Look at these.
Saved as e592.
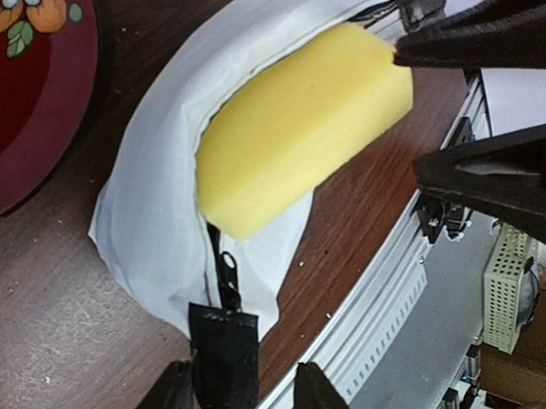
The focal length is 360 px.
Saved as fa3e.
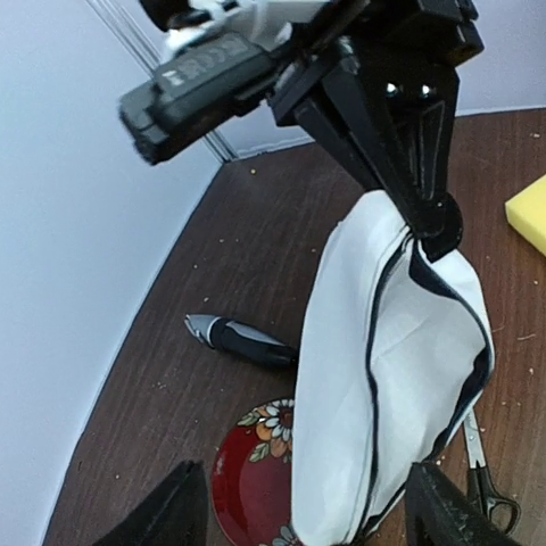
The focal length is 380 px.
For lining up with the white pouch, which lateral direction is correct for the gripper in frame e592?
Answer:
left
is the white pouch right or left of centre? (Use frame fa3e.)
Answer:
right
